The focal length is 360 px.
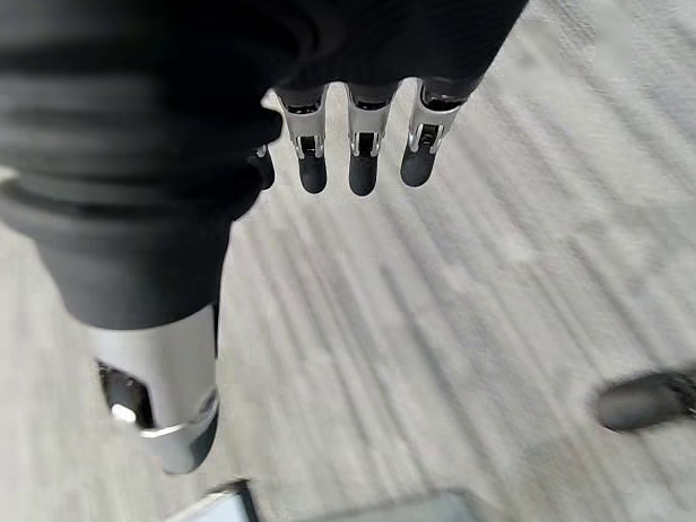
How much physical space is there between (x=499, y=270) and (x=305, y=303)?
1.305ft

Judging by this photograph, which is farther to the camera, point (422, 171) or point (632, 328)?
point (632, 328)

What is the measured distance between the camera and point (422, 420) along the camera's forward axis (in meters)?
0.65

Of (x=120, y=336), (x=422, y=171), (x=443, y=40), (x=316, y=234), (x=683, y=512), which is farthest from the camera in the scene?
(x=316, y=234)

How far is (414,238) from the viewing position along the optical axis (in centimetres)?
67.3

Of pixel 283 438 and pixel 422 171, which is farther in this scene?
pixel 283 438

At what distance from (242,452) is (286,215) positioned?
61.2 cm

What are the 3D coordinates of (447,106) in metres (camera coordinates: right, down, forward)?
(0.037, -0.058, 0.138)

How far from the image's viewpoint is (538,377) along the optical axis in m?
0.57

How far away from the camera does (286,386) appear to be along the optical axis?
80.5 centimetres

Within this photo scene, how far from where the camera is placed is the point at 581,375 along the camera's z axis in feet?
1.80

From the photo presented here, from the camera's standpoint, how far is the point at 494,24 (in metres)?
0.08

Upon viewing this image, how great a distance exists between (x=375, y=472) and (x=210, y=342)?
0.73m

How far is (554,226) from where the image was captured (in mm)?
583

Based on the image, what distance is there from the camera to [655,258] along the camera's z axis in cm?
52.4

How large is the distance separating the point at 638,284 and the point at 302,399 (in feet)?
2.09

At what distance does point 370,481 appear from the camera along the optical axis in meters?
0.69

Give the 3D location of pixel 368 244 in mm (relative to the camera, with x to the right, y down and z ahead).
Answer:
(41, -33, 715)

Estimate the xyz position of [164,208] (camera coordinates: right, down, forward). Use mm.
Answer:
(-27, -8, 51)

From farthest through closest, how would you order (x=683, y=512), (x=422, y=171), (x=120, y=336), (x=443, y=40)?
(x=683, y=512) → (x=422, y=171) → (x=443, y=40) → (x=120, y=336)

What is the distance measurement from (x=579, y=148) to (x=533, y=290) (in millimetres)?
228

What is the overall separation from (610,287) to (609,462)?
253mm

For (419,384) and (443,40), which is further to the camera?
(419,384)
